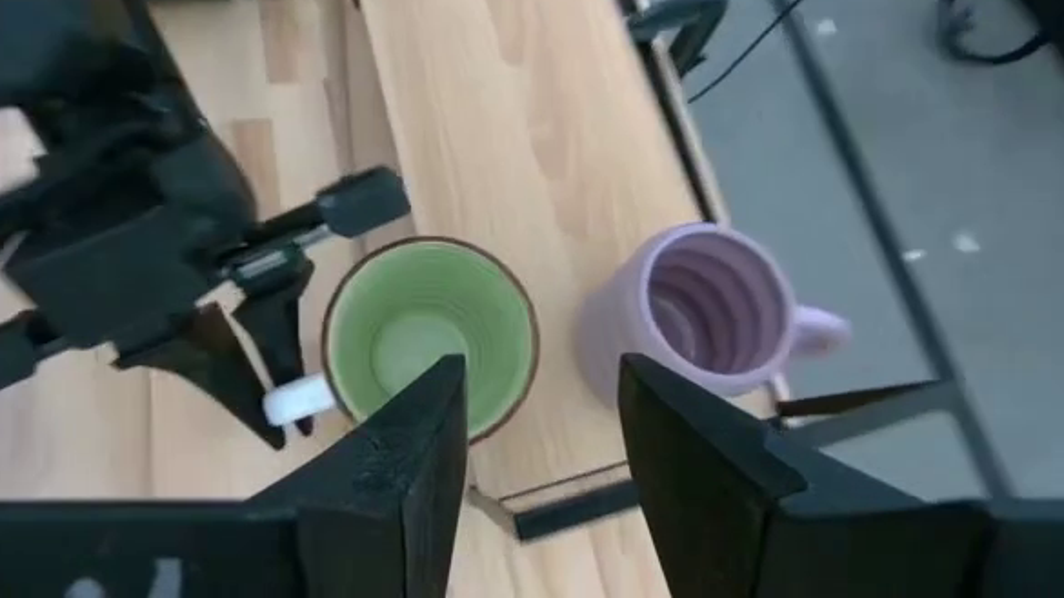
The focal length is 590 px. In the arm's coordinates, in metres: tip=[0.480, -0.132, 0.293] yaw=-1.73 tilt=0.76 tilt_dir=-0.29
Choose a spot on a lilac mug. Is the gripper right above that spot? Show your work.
Lilac mug: pixel (713, 315)
Going straight down, the gripper lands at: (460, 468)
Gap right in the image ≈ 0.132 m
Gap up in the image ≈ 0.078 m
Image right, in the arm's axes = (cos(yaw), sin(yaw)) = (cos(-1.73), sin(-1.73)) = (-0.159, -0.987)
Image up, in the arm's axes = (-sin(yaw), cos(yaw)) = (0.987, -0.159)
Move = gap right × image right + gap up × image up = 0.132 × (-0.159, -0.987) + 0.078 × (0.987, -0.159) = (0.056, -0.143) m
Goal = tip + move = (0.480, -0.132) + (0.056, -0.143) = (0.536, -0.275) m
Length of the move = √(0.056² + (-0.143)²) = 0.154 m
Lined up (within 0.02 m)? 0.154 ≥ 0.02, so no
